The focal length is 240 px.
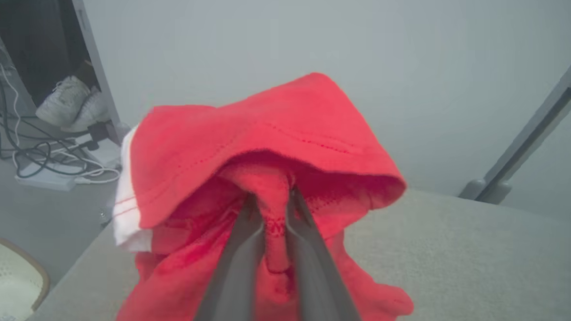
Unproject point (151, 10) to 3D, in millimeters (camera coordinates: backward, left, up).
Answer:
(-463, 260, 293)

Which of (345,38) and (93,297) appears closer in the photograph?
(93,297)

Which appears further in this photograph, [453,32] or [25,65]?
[25,65]

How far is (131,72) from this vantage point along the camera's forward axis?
54.3cm

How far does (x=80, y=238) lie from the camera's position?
61.3cm

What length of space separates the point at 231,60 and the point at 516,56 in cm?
53.9

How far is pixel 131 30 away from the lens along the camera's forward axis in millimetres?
488

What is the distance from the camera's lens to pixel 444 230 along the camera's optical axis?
27.6cm

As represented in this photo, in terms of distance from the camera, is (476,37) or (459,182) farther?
(459,182)

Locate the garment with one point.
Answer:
(268, 149)

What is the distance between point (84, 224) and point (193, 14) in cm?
64.4

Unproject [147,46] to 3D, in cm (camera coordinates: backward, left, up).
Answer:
(-50.4, 29.2, 24.2)

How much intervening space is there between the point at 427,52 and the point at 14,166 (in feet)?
4.301

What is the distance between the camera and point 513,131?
519 millimetres

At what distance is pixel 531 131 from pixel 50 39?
1.501 m

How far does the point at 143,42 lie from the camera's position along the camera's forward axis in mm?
500

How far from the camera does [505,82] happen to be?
0.466 metres

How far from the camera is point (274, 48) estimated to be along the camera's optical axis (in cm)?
48.3
